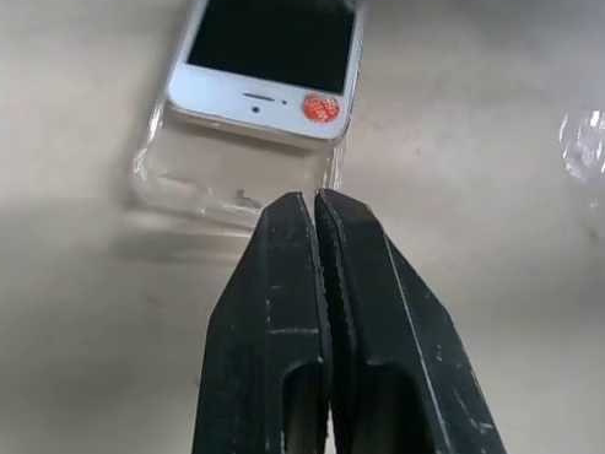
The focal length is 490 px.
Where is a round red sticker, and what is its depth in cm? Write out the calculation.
Position in the image: (320, 109)
Opposite edges: (302, 108), (339, 108)
Size in pixels = 339 - 302 = 37 px
True size ≈ 1.2 cm
Depth = focal length × true size / size in pixels = 490 × 1.2 / 37 = 15.9 cm
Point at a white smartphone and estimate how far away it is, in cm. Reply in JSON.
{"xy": [266, 58], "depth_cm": 15.7}
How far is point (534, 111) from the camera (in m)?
0.170
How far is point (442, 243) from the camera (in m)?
0.146
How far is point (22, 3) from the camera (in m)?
0.172
